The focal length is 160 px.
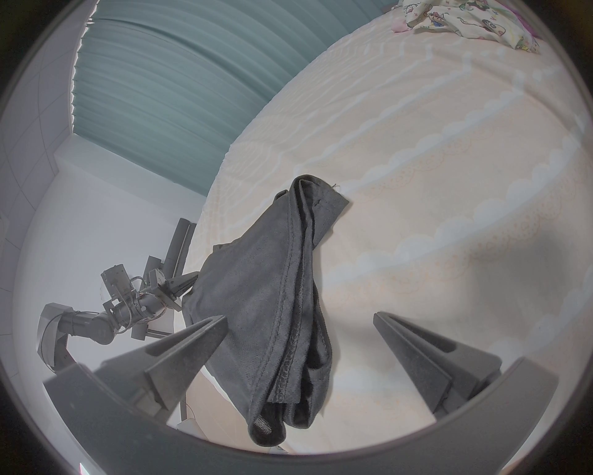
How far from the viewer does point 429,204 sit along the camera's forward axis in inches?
3.36

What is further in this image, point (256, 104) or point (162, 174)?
point (162, 174)

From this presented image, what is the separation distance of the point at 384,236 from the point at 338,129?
0.547 feet

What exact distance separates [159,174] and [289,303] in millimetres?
2680

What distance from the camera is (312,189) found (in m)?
0.159

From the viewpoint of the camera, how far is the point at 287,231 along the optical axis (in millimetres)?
152

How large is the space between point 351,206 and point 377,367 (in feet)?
0.389

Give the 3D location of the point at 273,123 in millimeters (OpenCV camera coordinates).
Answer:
(-72, -361, 443)

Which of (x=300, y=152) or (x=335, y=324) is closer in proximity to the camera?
(x=335, y=324)

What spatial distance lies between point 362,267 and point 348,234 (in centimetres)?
3.0

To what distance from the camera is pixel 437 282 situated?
0.227 feet

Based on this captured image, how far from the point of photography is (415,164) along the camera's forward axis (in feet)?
0.329

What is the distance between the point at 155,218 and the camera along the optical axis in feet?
5.609

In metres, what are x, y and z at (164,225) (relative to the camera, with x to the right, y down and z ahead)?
(-1.762, -0.164, 1.781)

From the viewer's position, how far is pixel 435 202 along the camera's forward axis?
83mm

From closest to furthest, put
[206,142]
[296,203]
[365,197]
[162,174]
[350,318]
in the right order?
[350,318], [365,197], [296,203], [206,142], [162,174]

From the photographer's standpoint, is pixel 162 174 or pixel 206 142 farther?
pixel 162 174

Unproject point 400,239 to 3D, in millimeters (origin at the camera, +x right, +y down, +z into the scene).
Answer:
(69, 1, 94)

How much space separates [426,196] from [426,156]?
3.8 centimetres

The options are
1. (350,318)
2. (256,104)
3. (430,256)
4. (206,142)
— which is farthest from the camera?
(206,142)

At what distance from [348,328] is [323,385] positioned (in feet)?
0.145

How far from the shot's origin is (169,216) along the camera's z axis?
1.813m

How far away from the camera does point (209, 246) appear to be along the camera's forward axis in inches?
16.10
